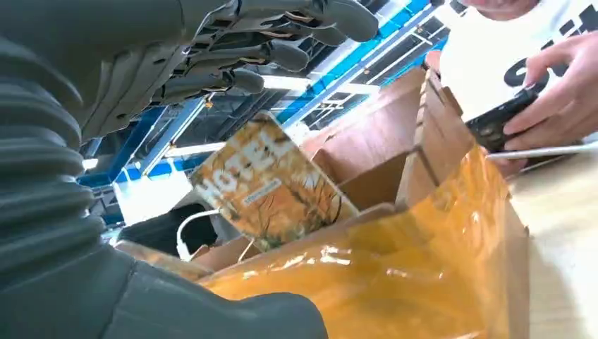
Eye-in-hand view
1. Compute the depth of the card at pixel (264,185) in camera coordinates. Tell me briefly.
Close to 106 mm.
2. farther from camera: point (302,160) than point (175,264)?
No
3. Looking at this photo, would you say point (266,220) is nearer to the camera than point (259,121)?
No
